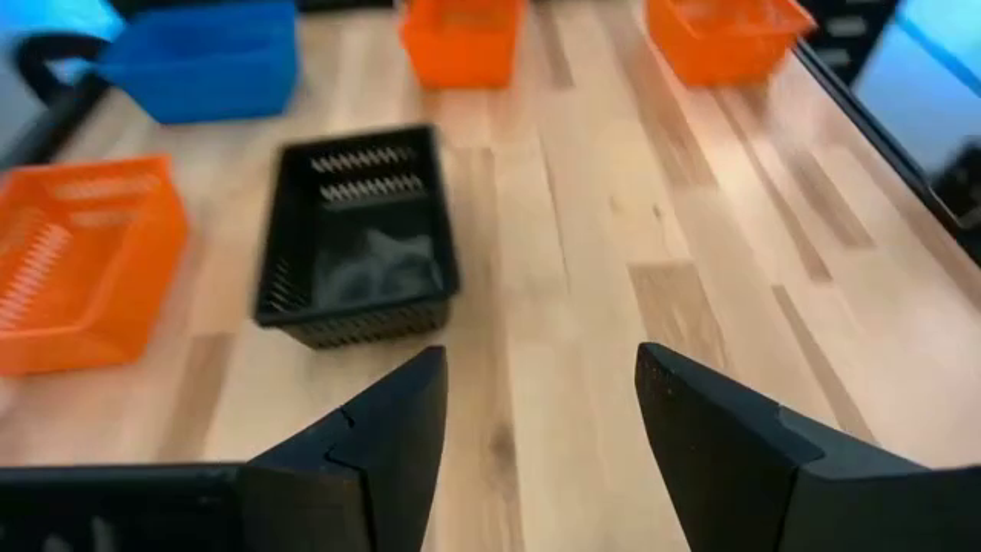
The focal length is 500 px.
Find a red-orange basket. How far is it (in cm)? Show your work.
Pixel: (445, 48)
Opposite edges: (403, 43), (514, 43)
Apparent size = 514 − 403 = 111 px
Real size ≈ 10.1 cm
Distance from the camera = focal length × real size / apparent size = 500 × 10.1 / 111 = 45.5 cm
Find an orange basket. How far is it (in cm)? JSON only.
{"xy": [94, 223], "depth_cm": 38.2}
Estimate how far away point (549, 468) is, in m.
0.26
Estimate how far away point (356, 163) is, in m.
0.36
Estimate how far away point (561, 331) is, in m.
0.31
